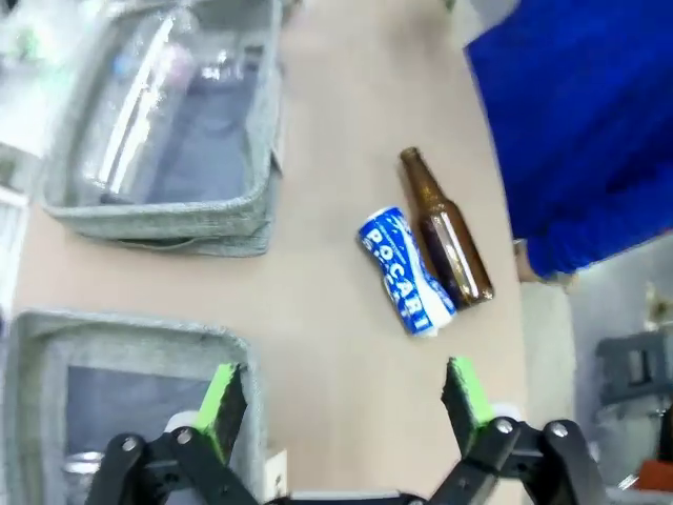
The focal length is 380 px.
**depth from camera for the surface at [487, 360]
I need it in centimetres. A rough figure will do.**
40 centimetres

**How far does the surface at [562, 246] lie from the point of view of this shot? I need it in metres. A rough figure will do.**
0.54 metres

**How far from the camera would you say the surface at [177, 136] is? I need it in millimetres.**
397 millimetres

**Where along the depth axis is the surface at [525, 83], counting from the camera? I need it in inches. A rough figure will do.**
18 inches

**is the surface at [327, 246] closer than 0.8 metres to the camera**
yes

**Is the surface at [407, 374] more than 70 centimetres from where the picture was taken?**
no

